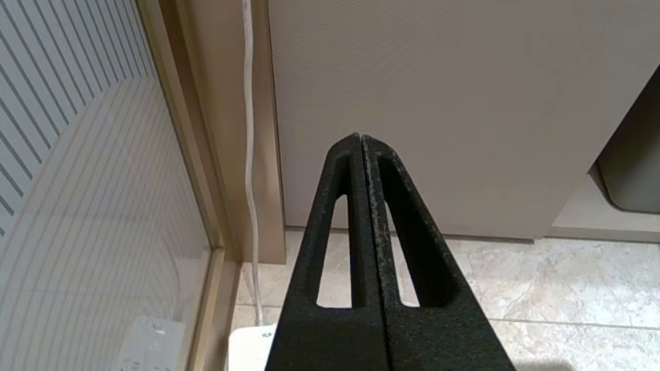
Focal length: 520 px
Farther one, the spot at pixel (621, 127) or the spot at pixel (81, 105)? the spot at pixel (621, 127)
How far back from the lens is the spot at pixel (649, 369) in centimeters? approx. 72.2 cm
Is the spot at pixel (405, 22) in front of the spot at pixel (43, 199), as seen from the camera? no
Estimate the real-world distance between the spot at pixel (552, 349) and the spot at pixel (405, 22). Measure in centimeters. approx. 51.1 cm
What's the depth of the spot at pixel (275, 58) in this frame in centimeters? approx. 53.9 cm
